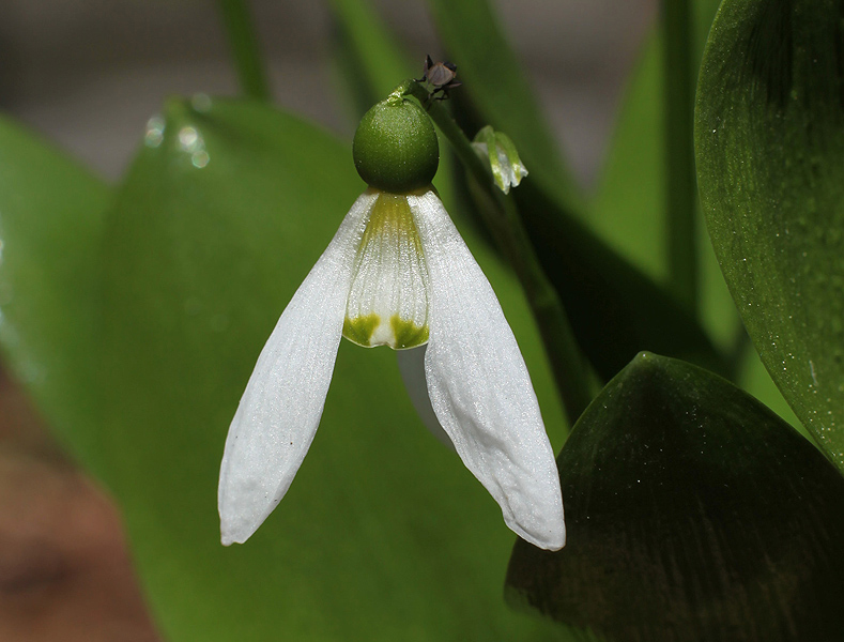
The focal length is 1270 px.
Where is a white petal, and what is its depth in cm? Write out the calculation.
Position in the image: (486, 384)
Edges: (422, 198), (547, 548)
Size in the image = √((547 - 422)² + (548 - 198)²) = 372 px
Real size ≈ 2.2 cm
Depth = focal length × real size / size in the image = 1270 × 2.2 / 372 = 7.5 cm
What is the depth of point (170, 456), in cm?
12.1
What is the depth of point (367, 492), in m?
0.118
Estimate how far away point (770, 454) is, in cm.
8.0
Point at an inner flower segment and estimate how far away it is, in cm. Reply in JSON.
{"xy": [388, 280], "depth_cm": 8.0}
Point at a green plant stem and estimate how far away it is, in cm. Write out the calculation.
Position in the image: (522, 263)
Edges: (413, 80), (589, 401)
Size in the image = √((589 - 413)² + (401 - 80)²) = 366 px
Real size ≈ 2.7 cm
Depth = focal length × real size / size in the image = 1270 × 2.7 / 366 = 9.4 cm
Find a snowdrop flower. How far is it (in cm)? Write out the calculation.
Position in the image: (395, 310)
Edges: (388, 98), (520, 535)
Size in the image = √((520 - 388)² + (535 - 98)²) = 457 px
Real size ≈ 2.8 cm
Depth = focal length × real size / size in the image = 1270 × 2.8 / 457 = 7.8 cm
